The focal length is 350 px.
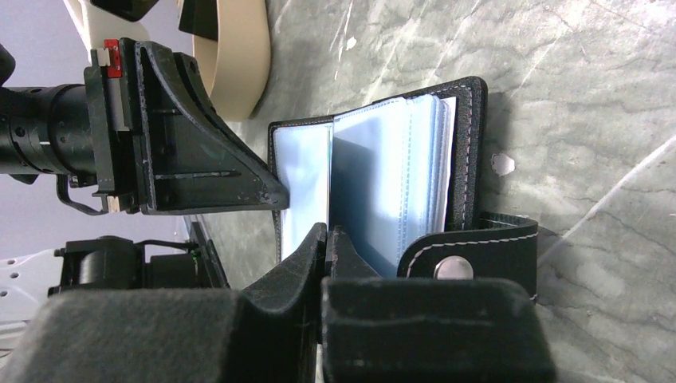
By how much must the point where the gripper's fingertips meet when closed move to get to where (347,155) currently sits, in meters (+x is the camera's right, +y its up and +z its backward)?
(0.007, 0.035, -0.013)

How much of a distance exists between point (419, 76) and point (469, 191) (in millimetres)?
58

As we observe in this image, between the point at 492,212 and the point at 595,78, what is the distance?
45 millimetres

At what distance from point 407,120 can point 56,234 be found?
74.0cm

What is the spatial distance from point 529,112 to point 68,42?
67.6 centimetres

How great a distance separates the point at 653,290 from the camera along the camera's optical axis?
0.076 metres

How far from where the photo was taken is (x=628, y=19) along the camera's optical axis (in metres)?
0.081

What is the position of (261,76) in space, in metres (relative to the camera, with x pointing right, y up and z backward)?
(-0.066, 0.091, -0.277)

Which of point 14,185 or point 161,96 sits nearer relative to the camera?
point 161,96

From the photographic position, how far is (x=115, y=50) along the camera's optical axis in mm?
185

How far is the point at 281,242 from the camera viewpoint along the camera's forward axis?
23.8cm

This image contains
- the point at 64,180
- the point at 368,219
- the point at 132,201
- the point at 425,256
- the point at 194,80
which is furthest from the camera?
the point at 64,180

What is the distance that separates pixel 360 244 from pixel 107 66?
6.55 inches

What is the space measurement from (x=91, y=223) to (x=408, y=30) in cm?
71.3

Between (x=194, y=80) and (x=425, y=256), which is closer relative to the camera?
(x=425, y=256)

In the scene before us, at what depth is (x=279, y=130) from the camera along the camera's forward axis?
21.4 cm

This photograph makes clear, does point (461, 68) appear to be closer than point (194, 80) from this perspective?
Yes

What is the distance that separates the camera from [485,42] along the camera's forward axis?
0.114m

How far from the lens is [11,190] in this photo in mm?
562

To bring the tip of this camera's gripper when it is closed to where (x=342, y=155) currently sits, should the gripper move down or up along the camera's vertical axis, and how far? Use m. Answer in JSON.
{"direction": "up", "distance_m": 0.035}

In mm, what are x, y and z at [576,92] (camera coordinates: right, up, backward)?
(61, 25, -90)

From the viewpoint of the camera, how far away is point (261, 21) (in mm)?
275

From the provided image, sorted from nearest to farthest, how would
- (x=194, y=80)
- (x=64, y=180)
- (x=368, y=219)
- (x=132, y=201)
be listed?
(x=368, y=219) → (x=132, y=201) → (x=194, y=80) → (x=64, y=180)

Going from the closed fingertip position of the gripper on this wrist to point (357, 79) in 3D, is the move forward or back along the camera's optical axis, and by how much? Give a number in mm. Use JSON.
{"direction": "forward", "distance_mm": 28}

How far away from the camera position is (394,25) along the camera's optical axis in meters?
0.153

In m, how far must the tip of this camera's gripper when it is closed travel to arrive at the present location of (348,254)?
0.044

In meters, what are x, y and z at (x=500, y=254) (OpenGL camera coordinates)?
(0.040, -0.017, -0.088)
